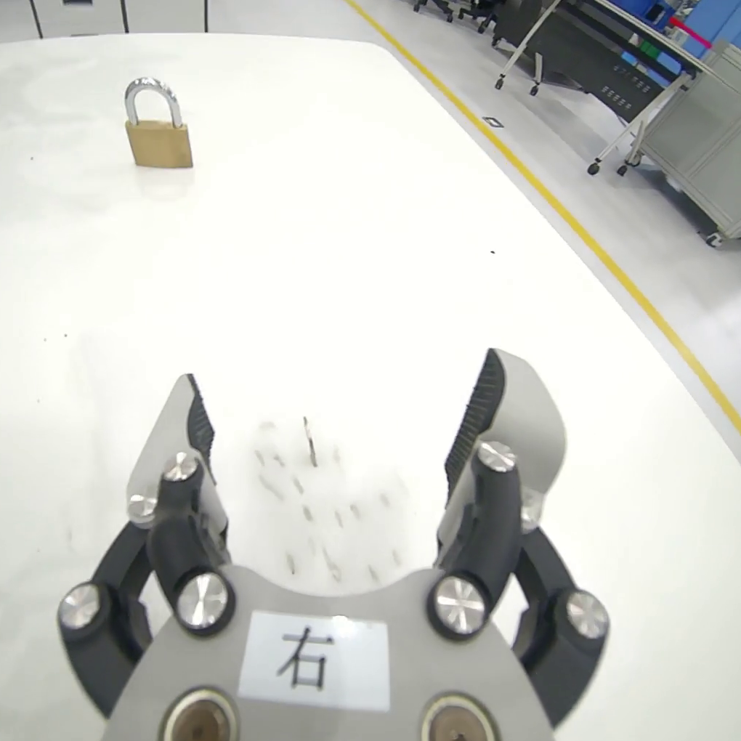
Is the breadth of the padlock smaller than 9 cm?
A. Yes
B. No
A
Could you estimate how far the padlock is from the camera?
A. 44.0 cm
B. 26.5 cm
B
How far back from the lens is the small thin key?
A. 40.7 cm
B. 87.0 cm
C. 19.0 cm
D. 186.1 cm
C
